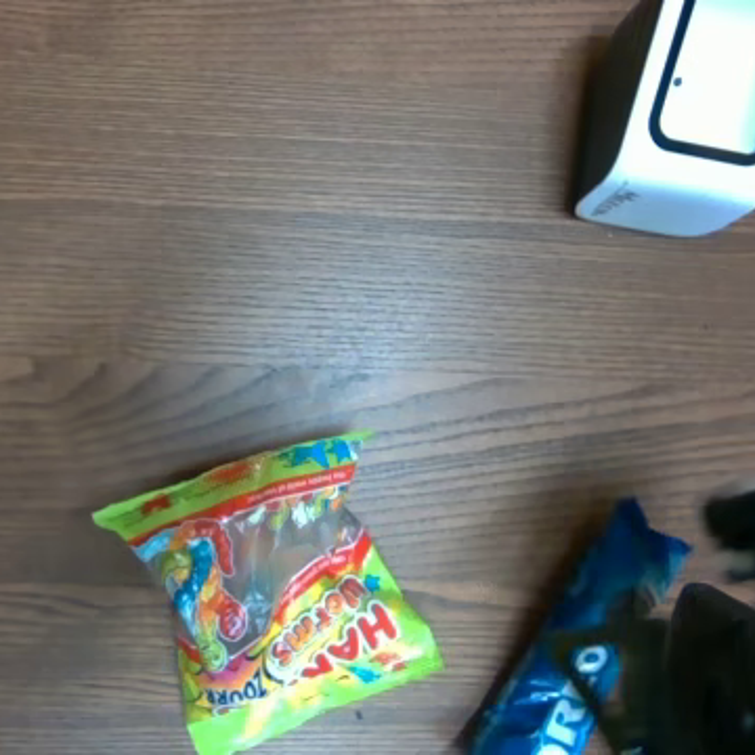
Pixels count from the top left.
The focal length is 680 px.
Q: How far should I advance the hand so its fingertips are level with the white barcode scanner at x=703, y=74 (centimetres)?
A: 30.3
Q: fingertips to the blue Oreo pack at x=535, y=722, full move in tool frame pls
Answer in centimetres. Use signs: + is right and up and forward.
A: [13.0, -26.1, 18.1]
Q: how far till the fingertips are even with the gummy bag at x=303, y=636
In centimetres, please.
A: 18.4
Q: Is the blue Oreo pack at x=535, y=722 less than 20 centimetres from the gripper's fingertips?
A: no
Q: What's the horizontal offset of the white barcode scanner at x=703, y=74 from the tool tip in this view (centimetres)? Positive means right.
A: 20.4
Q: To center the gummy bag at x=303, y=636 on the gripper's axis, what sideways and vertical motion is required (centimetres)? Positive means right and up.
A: [0.2, -19.9]
